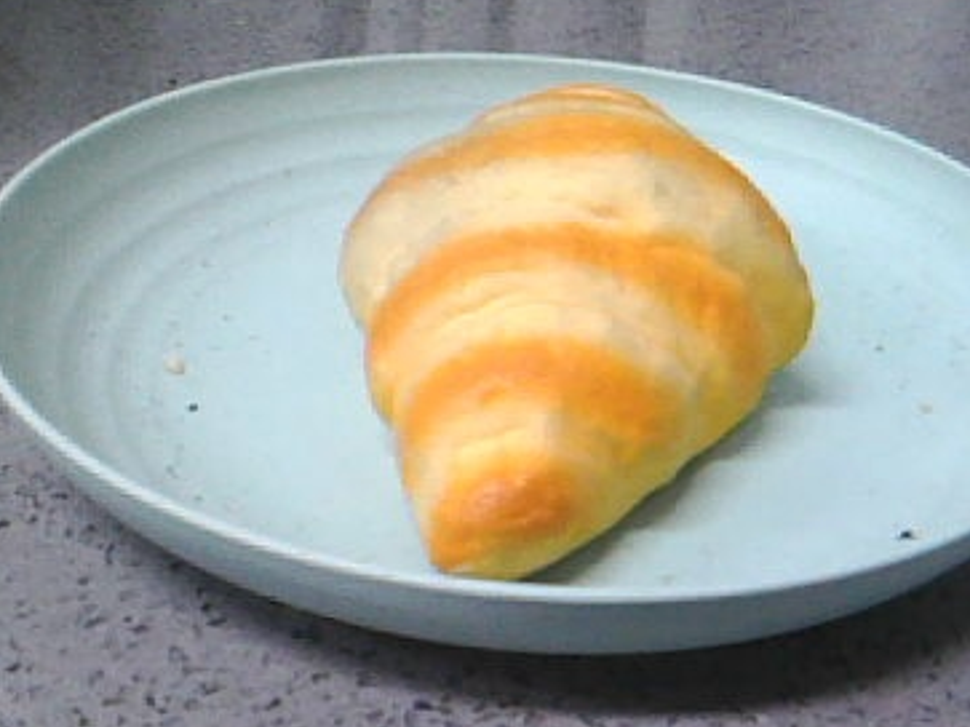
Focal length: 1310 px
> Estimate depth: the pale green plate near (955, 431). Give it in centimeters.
Around 25 centimeters
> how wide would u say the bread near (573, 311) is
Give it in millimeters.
Around 77 millimeters
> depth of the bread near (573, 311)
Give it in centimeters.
Around 20 centimeters
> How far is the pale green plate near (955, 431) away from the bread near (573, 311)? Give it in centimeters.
Around 8 centimeters
